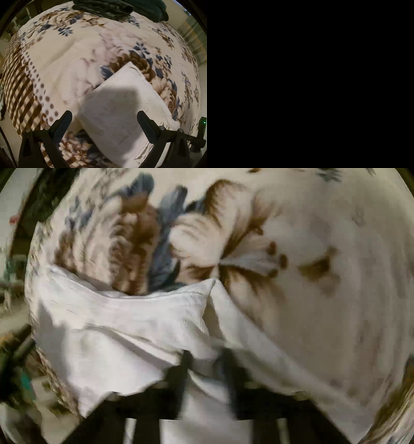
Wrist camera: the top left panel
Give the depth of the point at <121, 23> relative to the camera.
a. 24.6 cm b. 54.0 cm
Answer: a. 24.6 cm
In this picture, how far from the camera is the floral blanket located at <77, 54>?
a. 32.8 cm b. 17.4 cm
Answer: b. 17.4 cm
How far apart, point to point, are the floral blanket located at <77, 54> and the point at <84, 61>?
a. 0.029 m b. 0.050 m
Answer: a. 0.029 m
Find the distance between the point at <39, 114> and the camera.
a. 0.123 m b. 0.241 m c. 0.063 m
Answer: a. 0.123 m
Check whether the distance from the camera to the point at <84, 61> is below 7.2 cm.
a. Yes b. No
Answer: b. No
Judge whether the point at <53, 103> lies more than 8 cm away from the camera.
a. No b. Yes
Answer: b. Yes
